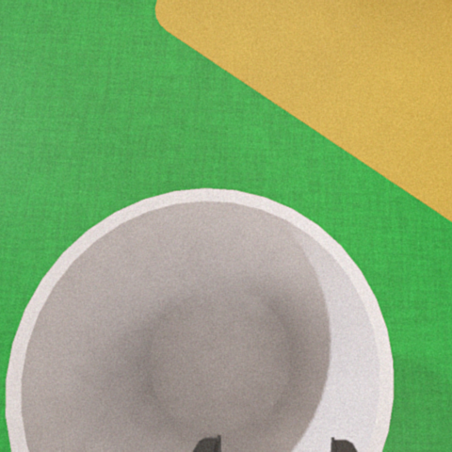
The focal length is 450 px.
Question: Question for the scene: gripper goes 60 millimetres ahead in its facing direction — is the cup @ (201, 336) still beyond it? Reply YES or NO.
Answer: YES

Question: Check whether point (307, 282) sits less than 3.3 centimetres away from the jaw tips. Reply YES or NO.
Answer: NO

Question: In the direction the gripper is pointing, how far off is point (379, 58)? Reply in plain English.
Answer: For the fingertips to be even with point (379, 58), the arm must advance 0.157 metres.

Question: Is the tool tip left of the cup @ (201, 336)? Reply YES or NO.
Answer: NO

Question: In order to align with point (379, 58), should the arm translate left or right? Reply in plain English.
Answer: The lateral correction needed for point (379, 58) is to the right.

